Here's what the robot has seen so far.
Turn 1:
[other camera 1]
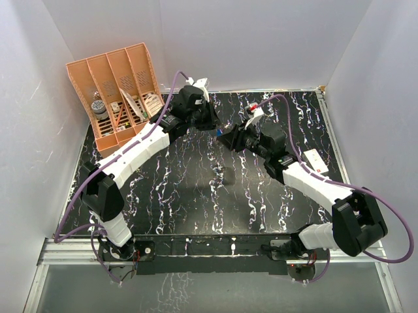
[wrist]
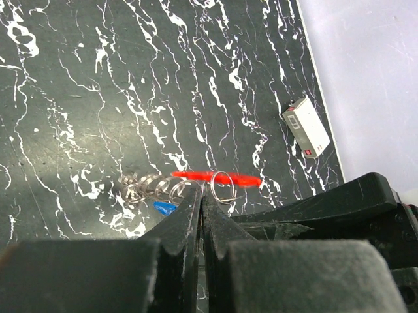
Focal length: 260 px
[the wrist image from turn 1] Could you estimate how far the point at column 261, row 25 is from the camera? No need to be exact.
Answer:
505 mm
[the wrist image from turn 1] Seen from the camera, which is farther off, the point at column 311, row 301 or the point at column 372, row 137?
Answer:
The point at column 372, row 137
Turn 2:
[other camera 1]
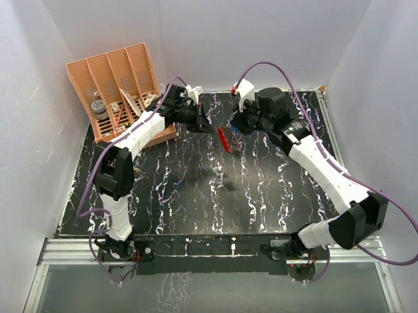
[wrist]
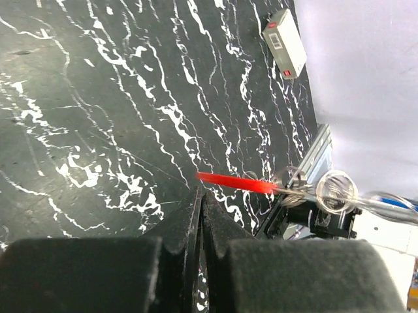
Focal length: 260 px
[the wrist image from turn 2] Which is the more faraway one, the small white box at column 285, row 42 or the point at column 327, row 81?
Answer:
The point at column 327, row 81
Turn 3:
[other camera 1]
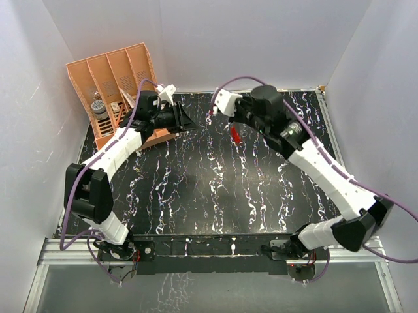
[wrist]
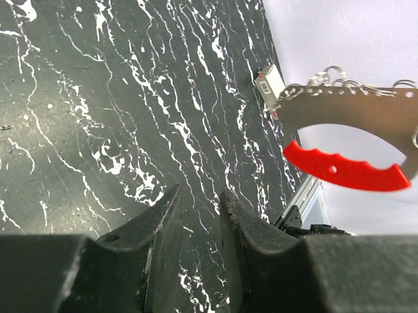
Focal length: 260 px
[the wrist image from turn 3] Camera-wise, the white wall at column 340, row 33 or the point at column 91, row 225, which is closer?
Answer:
The point at column 91, row 225
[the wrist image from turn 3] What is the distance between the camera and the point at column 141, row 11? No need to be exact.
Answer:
367 mm
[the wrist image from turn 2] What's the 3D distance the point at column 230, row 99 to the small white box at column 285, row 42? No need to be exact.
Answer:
160 mm
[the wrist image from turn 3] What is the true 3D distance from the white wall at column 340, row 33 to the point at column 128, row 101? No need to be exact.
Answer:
535 mm
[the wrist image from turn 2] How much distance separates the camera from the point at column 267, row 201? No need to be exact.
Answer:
542 mm
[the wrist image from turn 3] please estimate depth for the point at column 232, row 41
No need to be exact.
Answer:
524 mm
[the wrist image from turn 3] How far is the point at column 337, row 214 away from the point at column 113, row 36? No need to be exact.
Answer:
838 mm
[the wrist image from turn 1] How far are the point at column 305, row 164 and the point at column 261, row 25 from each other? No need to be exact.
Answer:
302 mm
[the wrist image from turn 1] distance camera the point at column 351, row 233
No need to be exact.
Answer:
163 mm
